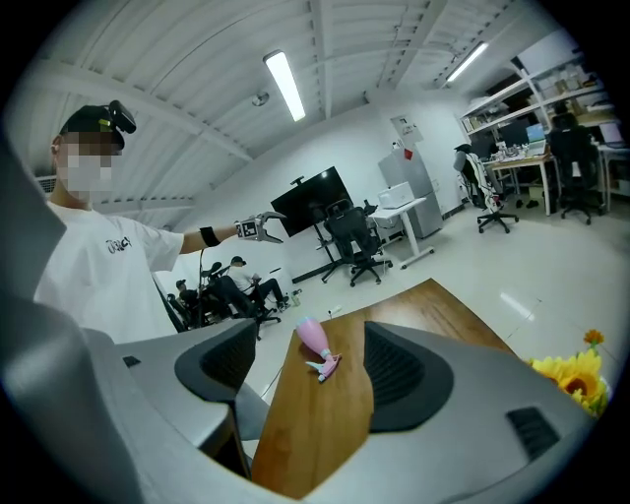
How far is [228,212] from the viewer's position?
283.1 centimetres

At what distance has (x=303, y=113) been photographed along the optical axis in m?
1.566

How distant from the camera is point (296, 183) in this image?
2529 millimetres

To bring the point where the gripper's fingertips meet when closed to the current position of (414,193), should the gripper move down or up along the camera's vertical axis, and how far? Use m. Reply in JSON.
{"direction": "up", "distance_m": 0.894}

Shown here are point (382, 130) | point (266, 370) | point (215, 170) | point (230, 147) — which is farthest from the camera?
point (215, 170)

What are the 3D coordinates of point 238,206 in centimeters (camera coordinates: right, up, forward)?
(-149.0, 89.5, 277.8)

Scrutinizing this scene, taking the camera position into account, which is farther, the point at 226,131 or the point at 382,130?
the point at 382,130

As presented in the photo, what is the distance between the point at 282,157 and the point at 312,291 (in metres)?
2.456

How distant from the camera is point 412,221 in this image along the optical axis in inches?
82.66

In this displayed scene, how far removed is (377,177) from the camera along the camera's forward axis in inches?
91.37

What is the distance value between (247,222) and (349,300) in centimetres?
156.8

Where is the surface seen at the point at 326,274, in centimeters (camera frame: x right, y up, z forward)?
(23.7, -40.1, 245.9)

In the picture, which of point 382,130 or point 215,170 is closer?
point 382,130

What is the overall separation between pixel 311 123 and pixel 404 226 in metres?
2.531

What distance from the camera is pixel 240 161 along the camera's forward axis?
2.558m

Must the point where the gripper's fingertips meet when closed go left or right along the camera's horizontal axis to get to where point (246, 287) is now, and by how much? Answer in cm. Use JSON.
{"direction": "left", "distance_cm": 89.9}

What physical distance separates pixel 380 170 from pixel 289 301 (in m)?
2.747

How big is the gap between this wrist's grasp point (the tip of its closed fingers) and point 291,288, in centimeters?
283.3

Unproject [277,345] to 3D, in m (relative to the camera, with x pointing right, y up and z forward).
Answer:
(-0.412, -1.119, 1.557)

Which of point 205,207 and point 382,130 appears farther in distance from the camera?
point 205,207

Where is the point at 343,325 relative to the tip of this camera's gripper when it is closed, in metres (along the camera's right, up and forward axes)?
(0.118, -0.216, 0.387)

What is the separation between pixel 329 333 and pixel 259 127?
9.399 ft

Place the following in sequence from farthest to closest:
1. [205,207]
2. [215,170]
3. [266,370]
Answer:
[205,207]
[215,170]
[266,370]

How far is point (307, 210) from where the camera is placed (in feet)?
7.686

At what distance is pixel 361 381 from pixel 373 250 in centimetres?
157.4

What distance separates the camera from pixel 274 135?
231.6 cm

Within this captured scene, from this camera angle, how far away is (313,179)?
7.174 feet
